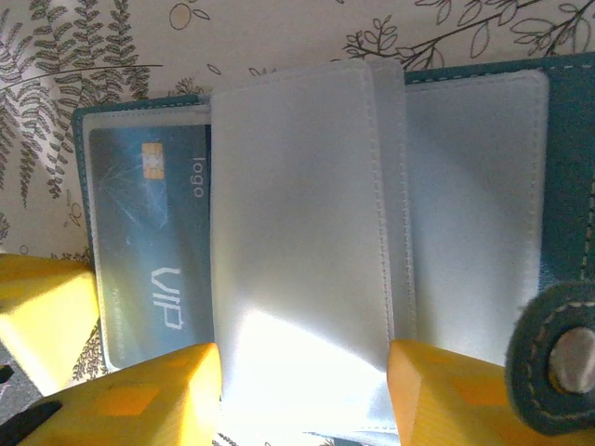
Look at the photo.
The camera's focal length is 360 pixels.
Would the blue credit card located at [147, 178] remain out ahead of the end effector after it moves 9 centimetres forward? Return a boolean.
False
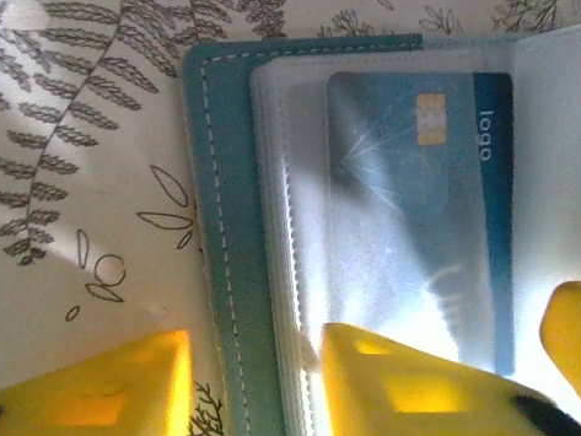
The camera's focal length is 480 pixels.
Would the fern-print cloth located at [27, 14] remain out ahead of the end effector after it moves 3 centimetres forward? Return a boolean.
False
